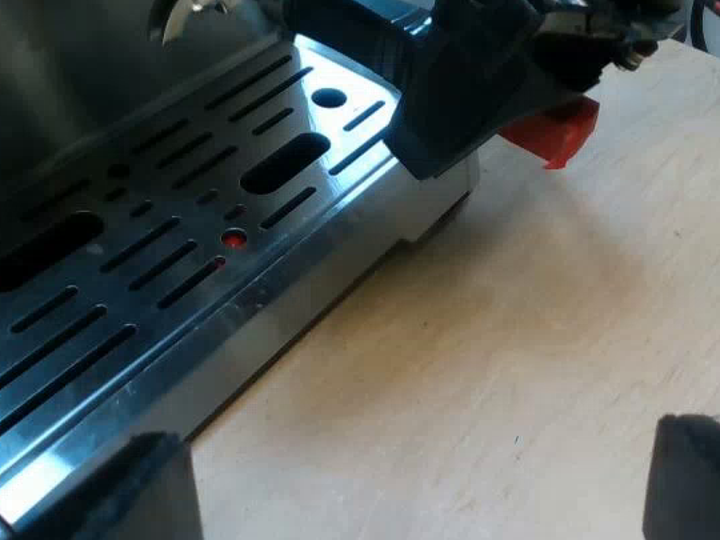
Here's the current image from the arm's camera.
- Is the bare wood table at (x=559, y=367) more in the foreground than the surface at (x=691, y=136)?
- yep
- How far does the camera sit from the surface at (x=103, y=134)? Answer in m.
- 0.391 meters
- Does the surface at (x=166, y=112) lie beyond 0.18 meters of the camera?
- yep
